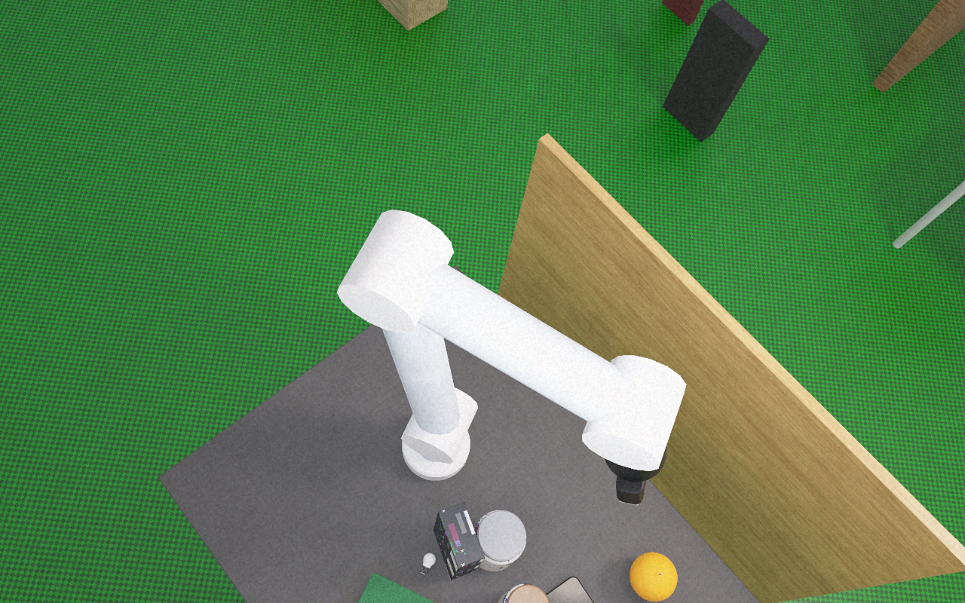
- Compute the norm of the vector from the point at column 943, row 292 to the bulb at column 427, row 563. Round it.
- It's about 2.1 meters.
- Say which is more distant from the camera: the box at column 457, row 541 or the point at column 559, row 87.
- It would be the point at column 559, row 87.
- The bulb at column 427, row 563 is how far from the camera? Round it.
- Approximately 1.3 meters.
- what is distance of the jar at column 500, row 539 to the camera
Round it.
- It's 1.2 meters away.
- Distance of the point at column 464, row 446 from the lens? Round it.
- 1.3 meters, roughly.
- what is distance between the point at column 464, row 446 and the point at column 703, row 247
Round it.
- 1.5 meters or so.
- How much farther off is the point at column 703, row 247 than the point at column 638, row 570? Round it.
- Roughly 1.3 meters farther from the camera.
